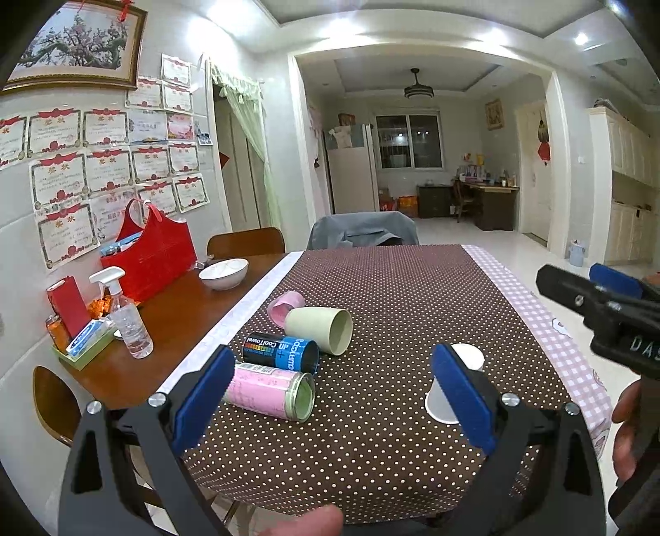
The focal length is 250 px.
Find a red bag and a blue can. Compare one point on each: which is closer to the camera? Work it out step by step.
Red bag: pixel (153, 256), depth ≈ 78.1 cm
Blue can: pixel (283, 353), depth ≈ 35.5 cm
Compare the depths: 35.5 < 78.1
Answer: blue can
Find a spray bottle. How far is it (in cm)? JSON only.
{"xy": [126, 320], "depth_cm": 41.9}
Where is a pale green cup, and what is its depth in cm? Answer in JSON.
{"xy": [322, 328], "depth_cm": 39.4}
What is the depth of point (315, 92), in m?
3.174
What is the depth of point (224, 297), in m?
0.690
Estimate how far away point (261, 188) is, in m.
2.399
